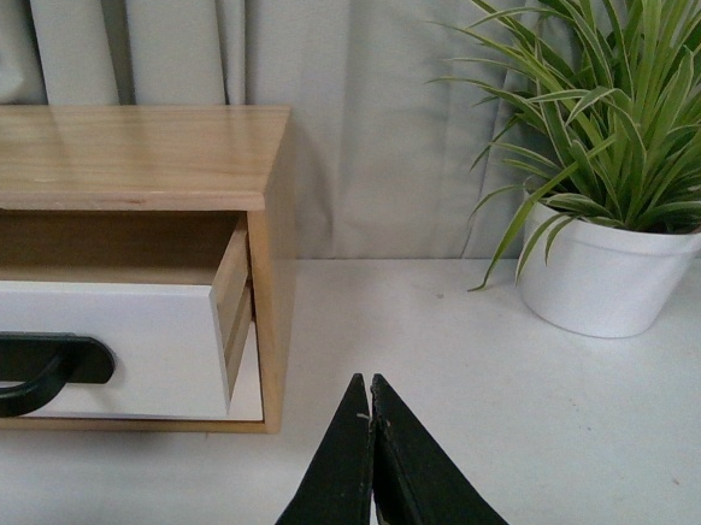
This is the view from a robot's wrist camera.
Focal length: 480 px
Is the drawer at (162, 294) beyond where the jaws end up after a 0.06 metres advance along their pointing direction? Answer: yes
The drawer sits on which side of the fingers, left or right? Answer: Hmm, left.
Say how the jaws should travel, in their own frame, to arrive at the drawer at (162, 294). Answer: Move the gripper 0.077 metres to the left, 0.044 metres down and 0.105 metres forward.
